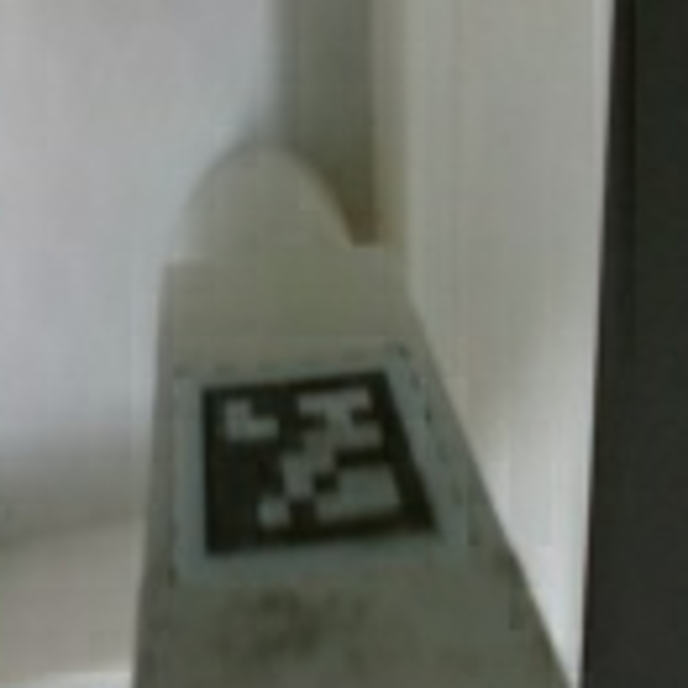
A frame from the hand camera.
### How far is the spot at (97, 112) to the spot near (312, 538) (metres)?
0.070 m

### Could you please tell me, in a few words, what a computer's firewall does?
Filters network traffic

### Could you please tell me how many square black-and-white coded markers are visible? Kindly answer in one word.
One

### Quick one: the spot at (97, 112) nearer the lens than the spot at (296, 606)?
no

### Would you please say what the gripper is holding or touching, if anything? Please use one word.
Unclear

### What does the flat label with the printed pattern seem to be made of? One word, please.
Paper

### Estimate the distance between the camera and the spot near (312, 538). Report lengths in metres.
0.071 m

